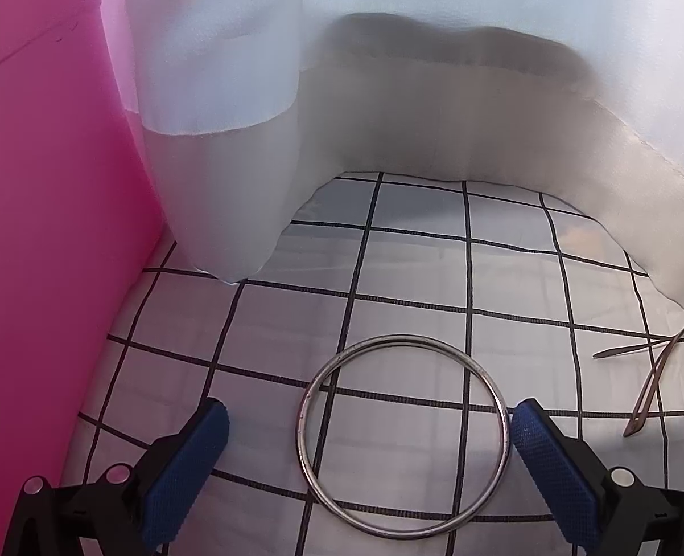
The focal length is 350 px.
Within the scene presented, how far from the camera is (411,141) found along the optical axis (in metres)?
0.171

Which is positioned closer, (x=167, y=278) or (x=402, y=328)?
(x=402, y=328)

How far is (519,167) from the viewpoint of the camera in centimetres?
16.7

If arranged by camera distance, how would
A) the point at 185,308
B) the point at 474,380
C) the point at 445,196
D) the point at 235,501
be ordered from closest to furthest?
1. the point at 235,501
2. the point at 474,380
3. the point at 185,308
4. the point at 445,196

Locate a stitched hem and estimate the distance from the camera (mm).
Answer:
(483, 111), 149 mm

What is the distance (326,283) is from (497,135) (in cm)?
11.6

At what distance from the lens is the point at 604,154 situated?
0.126 metres

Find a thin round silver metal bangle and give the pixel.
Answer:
(402,433)

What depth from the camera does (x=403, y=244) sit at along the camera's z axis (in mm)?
154

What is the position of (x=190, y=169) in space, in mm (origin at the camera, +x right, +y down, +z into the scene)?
(-54, -39, 111)

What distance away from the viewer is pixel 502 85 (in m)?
0.135

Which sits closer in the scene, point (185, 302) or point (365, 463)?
point (365, 463)

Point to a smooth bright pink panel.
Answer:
(17, 265)

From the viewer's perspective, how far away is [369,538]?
0.085m

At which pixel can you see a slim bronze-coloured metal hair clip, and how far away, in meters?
(651, 379), 0.102 meters

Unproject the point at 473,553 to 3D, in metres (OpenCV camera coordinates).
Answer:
(0.040, 0.086, 0.078)

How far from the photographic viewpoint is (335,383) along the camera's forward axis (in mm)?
118

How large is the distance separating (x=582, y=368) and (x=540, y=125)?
0.392 ft

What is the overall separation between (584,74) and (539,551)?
19.7 cm

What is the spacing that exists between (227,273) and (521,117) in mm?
159

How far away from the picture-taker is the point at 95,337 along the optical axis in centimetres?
12.3
